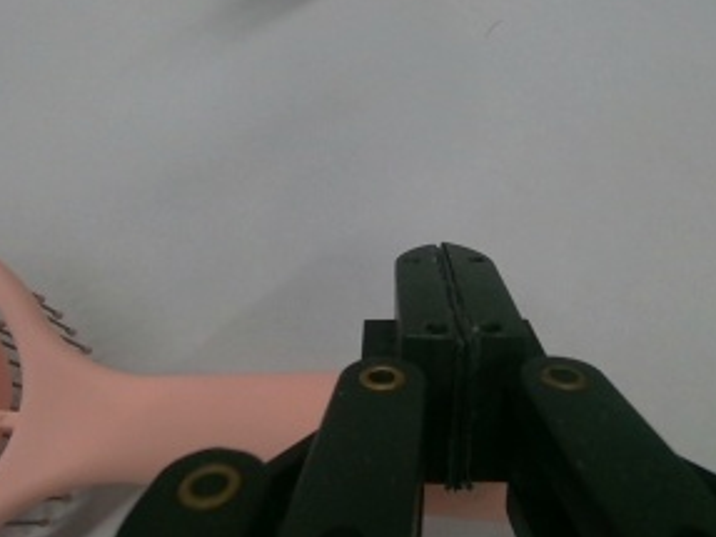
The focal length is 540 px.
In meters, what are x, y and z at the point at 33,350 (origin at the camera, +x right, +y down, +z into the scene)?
(-0.062, 0.016, 0.106)

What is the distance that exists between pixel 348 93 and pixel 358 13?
0.040m

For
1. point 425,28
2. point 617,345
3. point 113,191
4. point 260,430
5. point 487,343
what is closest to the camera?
point 487,343

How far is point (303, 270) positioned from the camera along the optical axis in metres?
0.146

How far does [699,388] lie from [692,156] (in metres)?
0.077

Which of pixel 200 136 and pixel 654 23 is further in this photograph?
pixel 654 23

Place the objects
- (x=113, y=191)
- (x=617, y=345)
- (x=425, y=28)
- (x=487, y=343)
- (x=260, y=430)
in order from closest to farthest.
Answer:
1. (x=487, y=343)
2. (x=260, y=430)
3. (x=617, y=345)
4. (x=113, y=191)
5. (x=425, y=28)

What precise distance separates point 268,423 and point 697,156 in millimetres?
156

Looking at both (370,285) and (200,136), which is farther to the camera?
(200,136)

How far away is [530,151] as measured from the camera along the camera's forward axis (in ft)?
0.545

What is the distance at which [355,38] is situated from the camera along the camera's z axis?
0.618 ft

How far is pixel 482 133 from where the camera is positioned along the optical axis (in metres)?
0.169

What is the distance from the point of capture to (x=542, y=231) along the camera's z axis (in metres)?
0.153

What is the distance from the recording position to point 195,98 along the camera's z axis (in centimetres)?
17.4

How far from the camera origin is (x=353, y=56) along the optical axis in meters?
0.184

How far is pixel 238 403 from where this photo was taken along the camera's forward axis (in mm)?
96

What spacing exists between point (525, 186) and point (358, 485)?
5.07 inches

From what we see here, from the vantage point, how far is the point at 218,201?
156mm

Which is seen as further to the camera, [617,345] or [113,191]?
[113,191]

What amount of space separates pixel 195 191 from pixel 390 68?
77mm

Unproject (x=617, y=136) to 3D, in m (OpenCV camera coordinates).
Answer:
(0.084, -0.043, 0.170)

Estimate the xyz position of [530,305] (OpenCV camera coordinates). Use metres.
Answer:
(0.046, 0.010, 0.141)
